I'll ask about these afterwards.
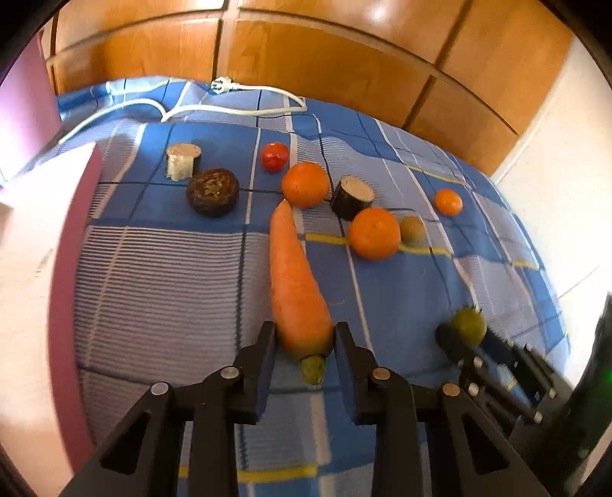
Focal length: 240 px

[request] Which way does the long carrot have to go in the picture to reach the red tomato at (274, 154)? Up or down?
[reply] Up
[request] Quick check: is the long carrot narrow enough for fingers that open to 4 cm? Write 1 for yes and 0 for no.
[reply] 1
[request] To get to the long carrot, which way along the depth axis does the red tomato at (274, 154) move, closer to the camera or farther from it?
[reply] Closer
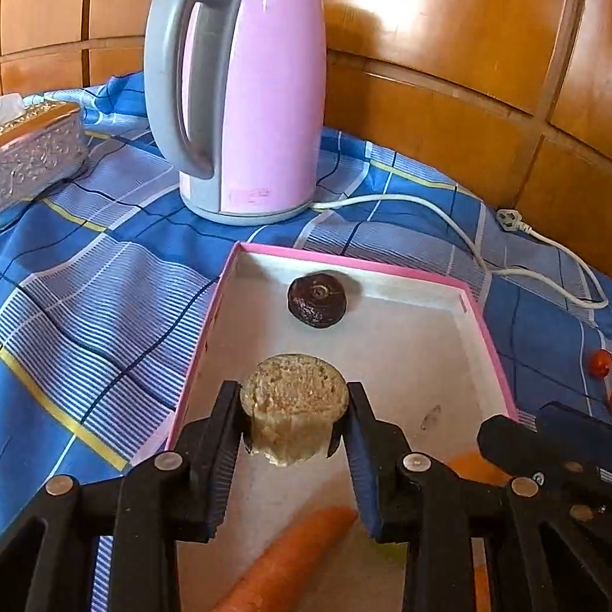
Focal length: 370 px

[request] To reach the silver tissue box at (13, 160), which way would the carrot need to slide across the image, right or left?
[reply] Left
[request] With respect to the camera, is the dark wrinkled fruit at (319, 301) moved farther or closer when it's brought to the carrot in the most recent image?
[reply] Closer
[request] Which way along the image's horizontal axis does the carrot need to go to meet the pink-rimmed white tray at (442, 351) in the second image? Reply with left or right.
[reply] Right
